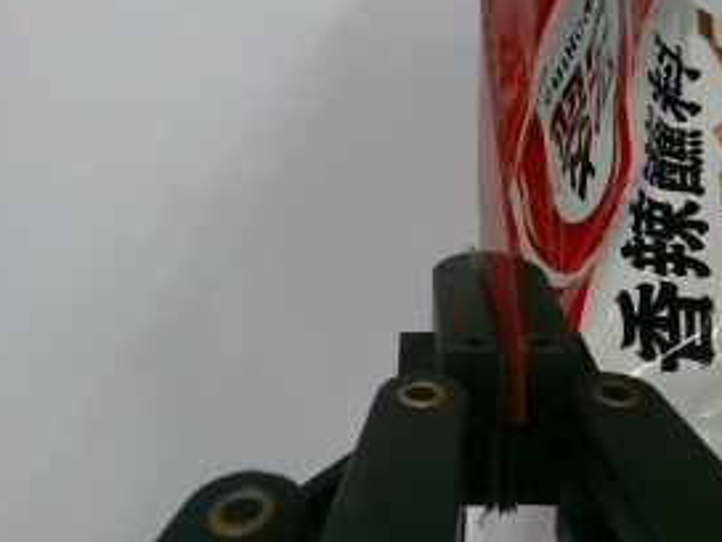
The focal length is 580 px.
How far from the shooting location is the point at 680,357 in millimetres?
173

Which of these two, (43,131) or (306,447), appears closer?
(306,447)

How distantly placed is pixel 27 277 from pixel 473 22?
8.61 inches

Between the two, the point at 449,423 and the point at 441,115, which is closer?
the point at 449,423

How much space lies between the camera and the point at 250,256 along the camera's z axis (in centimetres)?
22.5

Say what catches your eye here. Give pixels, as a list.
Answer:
- pouch (683,256)

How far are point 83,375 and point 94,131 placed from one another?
11.6 cm

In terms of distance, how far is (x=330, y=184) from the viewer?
235mm

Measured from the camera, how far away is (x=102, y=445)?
202 millimetres

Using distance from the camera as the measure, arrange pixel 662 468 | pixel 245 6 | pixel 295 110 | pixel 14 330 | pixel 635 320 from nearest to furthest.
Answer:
pixel 662 468, pixel 635 320, pixel 14 330, pixel 295 110, pixel 245 6

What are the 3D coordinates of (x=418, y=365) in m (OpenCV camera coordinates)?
(0.009, 0.015, 0.090)

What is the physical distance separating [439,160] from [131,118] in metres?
0.14

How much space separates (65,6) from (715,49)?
31.8 centimetres

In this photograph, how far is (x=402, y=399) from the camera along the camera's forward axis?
73mm

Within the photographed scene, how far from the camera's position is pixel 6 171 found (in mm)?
268

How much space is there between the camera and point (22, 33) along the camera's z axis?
31.2 cm

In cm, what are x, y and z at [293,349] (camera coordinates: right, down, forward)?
(-2.3, 2.7, 20.5)

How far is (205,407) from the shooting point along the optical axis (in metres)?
0.20
